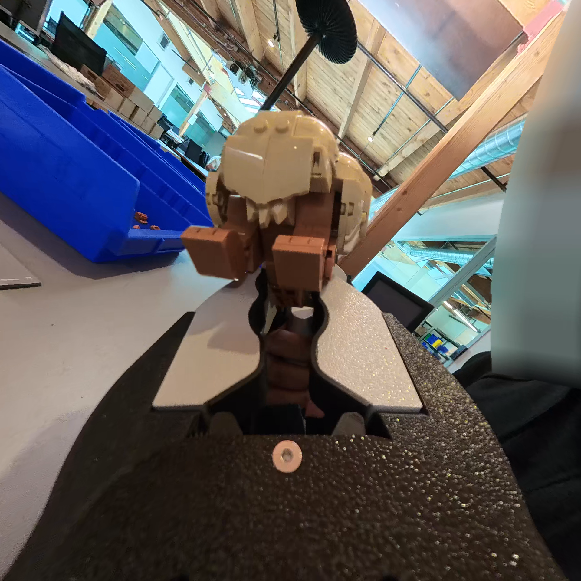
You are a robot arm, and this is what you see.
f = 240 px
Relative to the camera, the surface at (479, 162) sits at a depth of 2.34 meters.
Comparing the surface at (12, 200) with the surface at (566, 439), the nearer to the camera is the surface at (566, 439).
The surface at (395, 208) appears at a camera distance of 1.63 meters.
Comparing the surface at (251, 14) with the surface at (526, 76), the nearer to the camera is the surface at (526, 76).
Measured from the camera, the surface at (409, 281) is 4.73 meters away.
